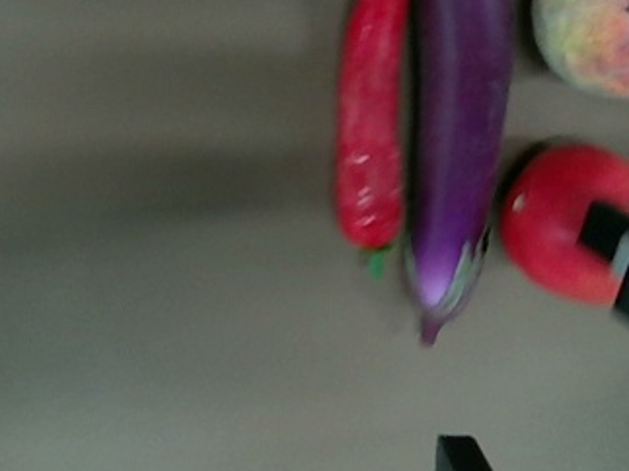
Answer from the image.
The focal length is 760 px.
> please estimate depth for the spot at pixel (156,234)
I need it in centimeters. Roughly is fine.
37 centimeters.
> What's the distance from my viewpoint to the spot at pixel (10,100)? I need it in centimeters. Roughly is fine.
Around 32 centimeters.
> Compute the depth of the spot at pixel (520,16) in camera coordinates. I need it in centimeters. Roughly is fine.
Looks like 36 centimeters.
> Please report the distance between the lens and the spot at pixel (221,335). I need it in centimeters. Roughly is fine.
The spot at pixel (221,335) sits about 41 centimeters away.
> From the camera's viewpoint, is the spot at pixel (480,143) closer in than the spot at pixel (324,300)? Return a boolean.
true
> Depth to the spot at pixel (520,45), please. I need it in centimeters. Roughly is fine.
The depth is 37 centimeters.
